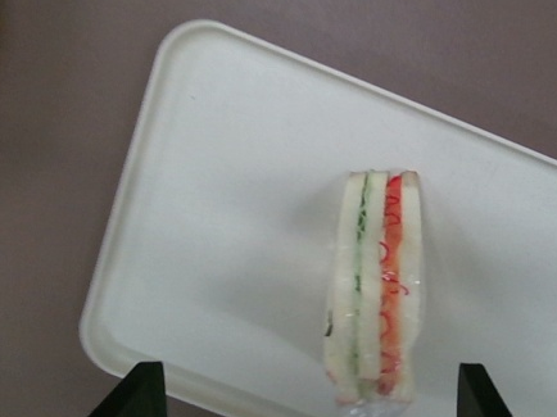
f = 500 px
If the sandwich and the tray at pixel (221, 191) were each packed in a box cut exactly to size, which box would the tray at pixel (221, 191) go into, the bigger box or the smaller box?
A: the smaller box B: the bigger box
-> B: the bigger box
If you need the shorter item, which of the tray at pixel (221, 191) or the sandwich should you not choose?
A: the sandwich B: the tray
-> B: the tray
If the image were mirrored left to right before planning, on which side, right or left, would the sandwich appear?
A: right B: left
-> B: left
